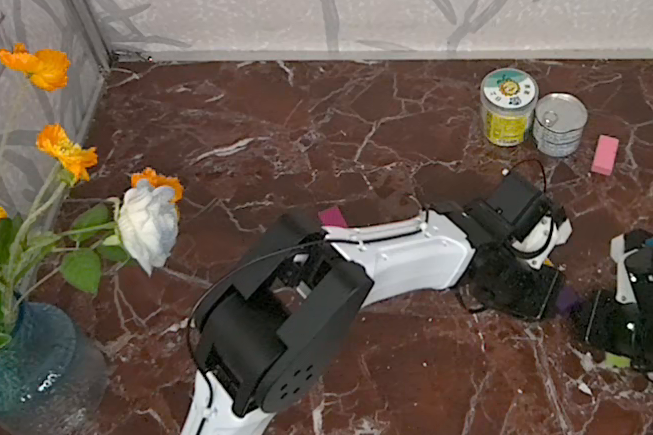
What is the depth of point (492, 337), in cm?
92.2
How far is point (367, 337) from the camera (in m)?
0.923
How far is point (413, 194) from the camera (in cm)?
106.3
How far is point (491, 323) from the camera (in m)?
0.937
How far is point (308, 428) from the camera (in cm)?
85.6
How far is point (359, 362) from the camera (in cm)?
90.3
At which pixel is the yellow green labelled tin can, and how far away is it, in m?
(507, 93), 1.069 m
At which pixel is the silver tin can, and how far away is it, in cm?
(560, 116), 107.9 cm
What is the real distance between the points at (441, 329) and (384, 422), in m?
0.134
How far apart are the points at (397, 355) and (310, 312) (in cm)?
40.5
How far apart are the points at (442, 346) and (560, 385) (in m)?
0.149
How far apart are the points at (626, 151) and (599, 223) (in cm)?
13.3
